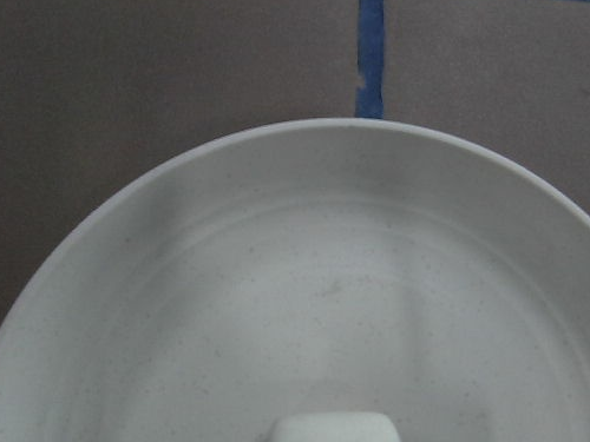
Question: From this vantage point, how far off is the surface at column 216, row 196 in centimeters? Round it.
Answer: 17

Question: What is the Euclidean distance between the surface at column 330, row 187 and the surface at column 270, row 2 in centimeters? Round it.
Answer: 7

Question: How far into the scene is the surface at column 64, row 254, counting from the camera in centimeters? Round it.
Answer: 15

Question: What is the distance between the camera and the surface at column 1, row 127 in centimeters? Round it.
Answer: 18

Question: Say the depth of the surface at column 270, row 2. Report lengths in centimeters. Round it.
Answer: 20

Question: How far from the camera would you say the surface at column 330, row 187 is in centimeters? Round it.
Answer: 17

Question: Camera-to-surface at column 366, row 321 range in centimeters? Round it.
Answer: 17

